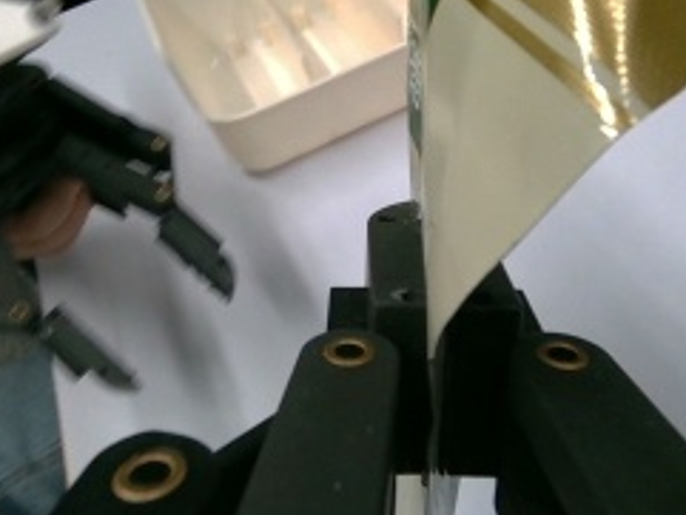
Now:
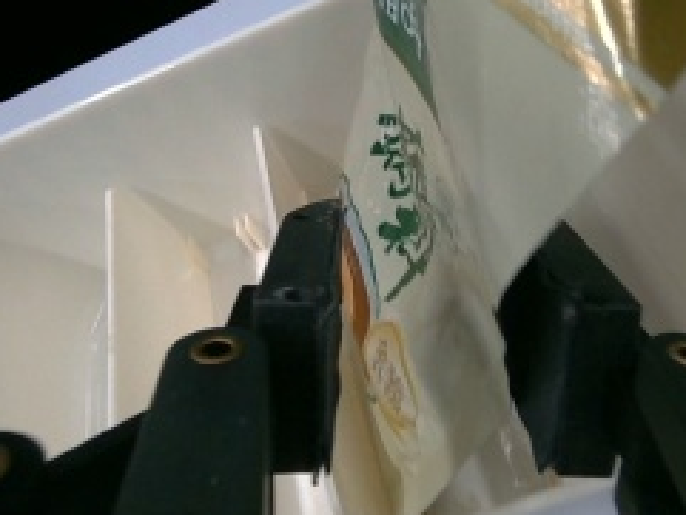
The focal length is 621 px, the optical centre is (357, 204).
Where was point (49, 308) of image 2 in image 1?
[191, 48]
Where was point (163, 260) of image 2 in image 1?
[263, 11]
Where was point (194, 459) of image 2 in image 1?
on the gripper
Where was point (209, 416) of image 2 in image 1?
on the gripper
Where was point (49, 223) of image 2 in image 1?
out of view
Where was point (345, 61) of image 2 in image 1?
out of view
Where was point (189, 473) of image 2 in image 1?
on the gripper
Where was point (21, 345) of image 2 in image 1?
[186, 54]
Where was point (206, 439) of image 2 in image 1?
on the gripper
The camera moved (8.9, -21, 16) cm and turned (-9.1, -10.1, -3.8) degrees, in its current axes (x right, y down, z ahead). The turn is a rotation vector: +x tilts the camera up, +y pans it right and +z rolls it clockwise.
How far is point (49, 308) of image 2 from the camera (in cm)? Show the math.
In image 1: (191, 48)
Lens distortion: small
With the camera's turn undone = (191, 48) rotated by (9.1, 10.1, 3.8) degrees = (313, -63)
Disparity in y = -63 - 308 = -371 px
Pixels from centre = -63 - 204 = -267 px
Depth = (focal length × move down - pixels from centre × move ahead) / disparity = (621 × (-21) - (-267) × 16) / (-371) = (-13041 - (-4272)) / (-371) = -8769 / (-371) = 23.6 cm
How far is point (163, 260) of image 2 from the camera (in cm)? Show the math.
In image 1: (263, 11)
Lens distortion: small
With the camera's turn undone = (263, 11) rotated by (9.1, 10.1, 3.8) degrees = (388, -104)
Disparity in y = -104 - 260 = -364 px
Pixels from centre = -104 - 204 = -308 px
Depth = (focal length × move down - pixels from centre × move ahead) / disparity = (621 × (-21) - (-308) × 16) / (-364) = (-13041 - (-4928)) / (-364) = -8113 / (-364) = 22.3 cm
